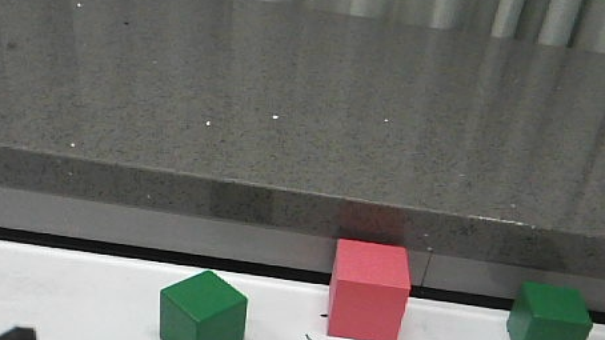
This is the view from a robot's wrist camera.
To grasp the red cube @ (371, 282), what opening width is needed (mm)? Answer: 61 millimetres or so.
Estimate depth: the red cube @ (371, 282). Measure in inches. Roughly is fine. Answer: 20 inches.
